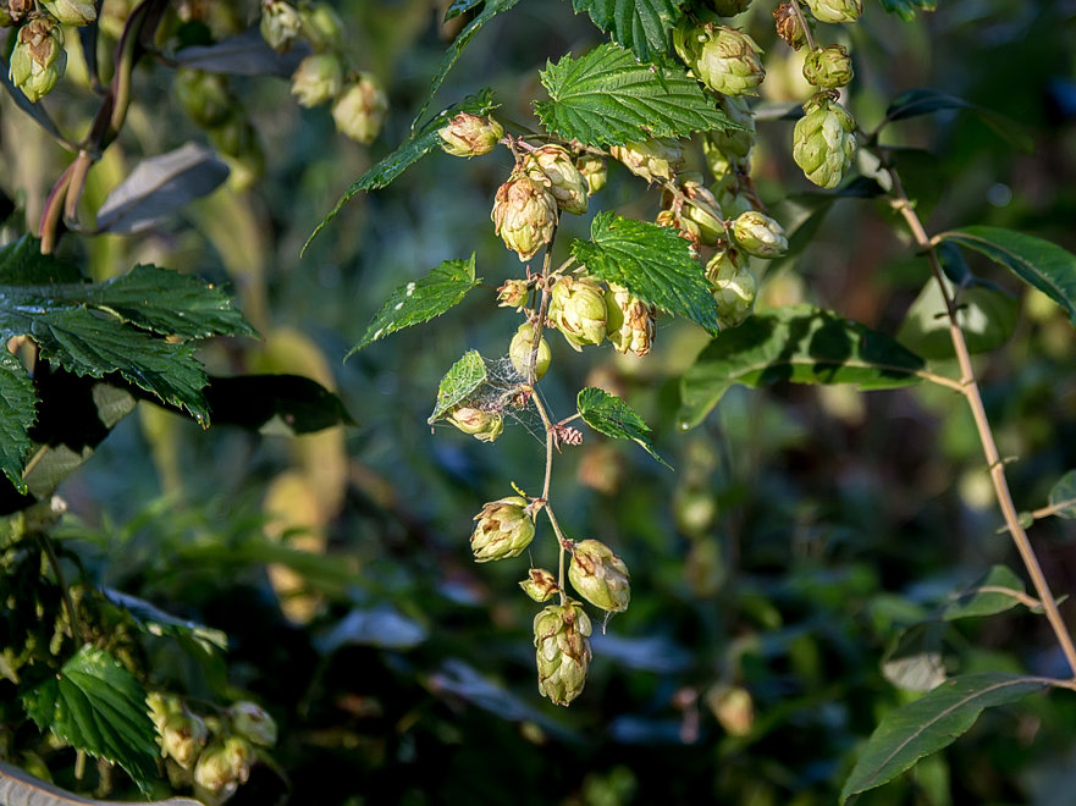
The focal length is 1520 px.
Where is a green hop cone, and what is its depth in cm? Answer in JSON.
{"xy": [562, 651], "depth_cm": 43.1}
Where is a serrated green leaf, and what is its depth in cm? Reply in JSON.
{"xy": [793, 357], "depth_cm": 55.5}
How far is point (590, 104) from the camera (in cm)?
45.3
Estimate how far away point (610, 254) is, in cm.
43.5
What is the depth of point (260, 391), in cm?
54.9
